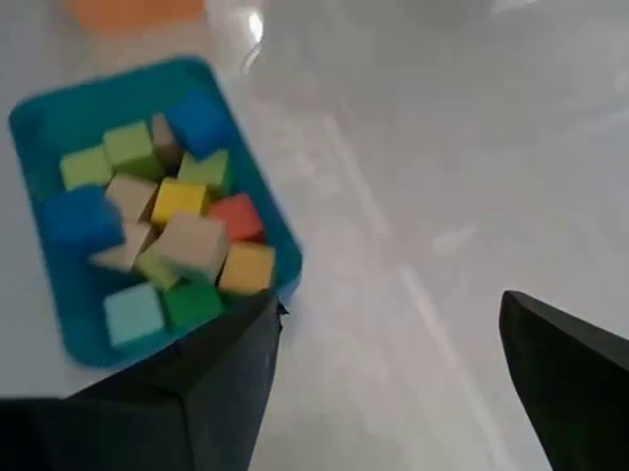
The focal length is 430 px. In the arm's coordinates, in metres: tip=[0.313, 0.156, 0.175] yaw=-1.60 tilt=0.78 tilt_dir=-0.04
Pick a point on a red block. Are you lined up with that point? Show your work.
Red block: pixel (232, 209)
Spot straight below the gripper: (367, 384)
Offset right in the image ≈ -0.089 m
Offset up in the image ≈ 0.105 m
Image right, in the arm's axes = (cos(yaw), sin(yaw)) = (cos(-1.60), sin(-1.60)) = (-0.029, -1.000)
Image up, in the arm's axes = (-sin(yaw), cos(yaw)) = (1.000, -0.029)
Move = offset right * image right + offset up * image up = -0.089 * (-0.029, -1.000) + 0.105 * (1.000, -0.029) = (0.108, 0.086) m
Goal = tip + move = (0.313, 0.156) + (0.108, 0.086) = (0.421, 0.242) m
Distance to move = sqrt(0.108^2 + 0.086^2) = 0.138 m
Lined up (within 0.02 m)? 0.138 >= 0.02, so no
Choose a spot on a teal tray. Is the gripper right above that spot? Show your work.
Teal tray: pixel (61, 119)
Spot straight below the gripper: (367, 384)
Offset right in the image ≈ -0.206 m
Offset up in the image ≈ 0.163 m
Image right, in the arm's axes = (cos(yaw), sin(yaw)) = (cos(-1.60), sin(-1.60)) = (-0.029, -1.000)
Image up, in the arm's axes = (-sin(yaw), cos(yaw)) = (1.000, -0.029)
Move = offset right * image right + offset up * image up = -0.206 * (-0.029, -1.000) + 0.163 * (1.000, -0.029) = (0.169, 0.201) m
Goal = tip + move = (0.313, 0.156) + (0.169, 0.201) = (0.482, 0.357) m
Distance to move = sqrt(0.169^2 + 0.201^2) = 0.263 m
Lined up (within 0.02 m)? 0.263 >= 0.02, so no
